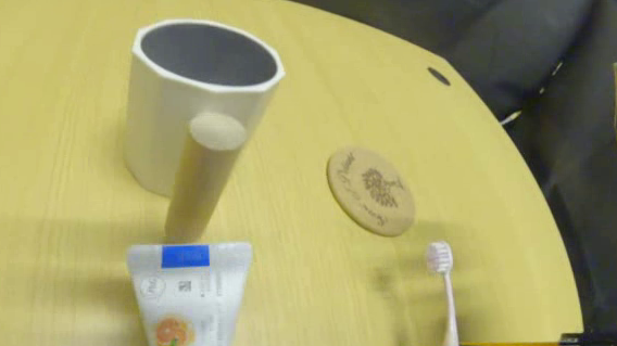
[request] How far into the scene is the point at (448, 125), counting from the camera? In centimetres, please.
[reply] 45.4
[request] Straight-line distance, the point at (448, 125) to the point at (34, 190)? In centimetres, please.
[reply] 47.1
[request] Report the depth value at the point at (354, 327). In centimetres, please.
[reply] 20.6
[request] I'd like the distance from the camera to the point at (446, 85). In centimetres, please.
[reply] 58.0
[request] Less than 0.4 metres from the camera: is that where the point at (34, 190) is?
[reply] yep
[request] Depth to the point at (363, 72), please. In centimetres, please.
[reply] 42.9
